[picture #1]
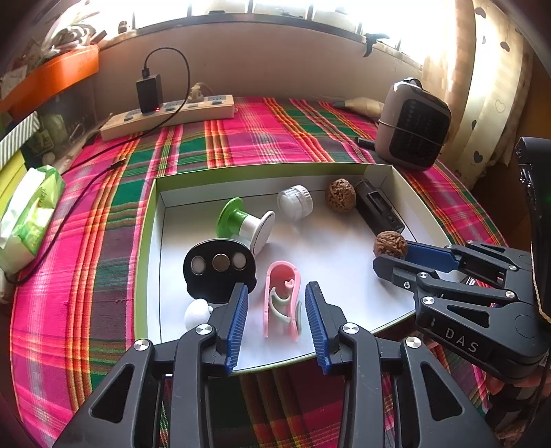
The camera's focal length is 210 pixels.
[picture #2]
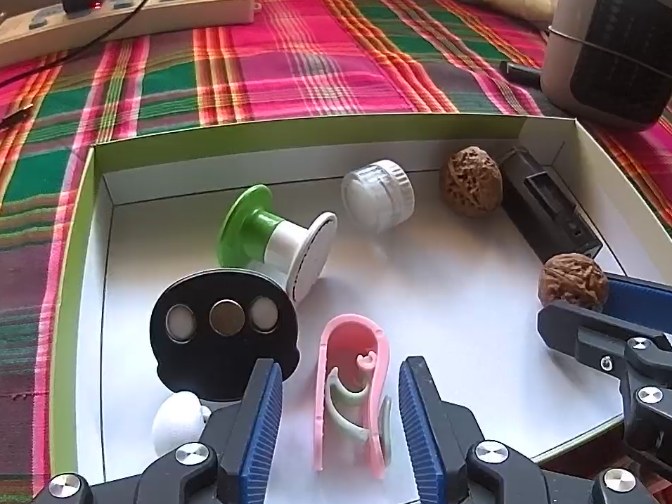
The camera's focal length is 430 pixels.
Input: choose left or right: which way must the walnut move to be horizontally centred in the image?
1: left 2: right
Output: 1
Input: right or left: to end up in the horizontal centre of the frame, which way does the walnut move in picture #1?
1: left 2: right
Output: 1
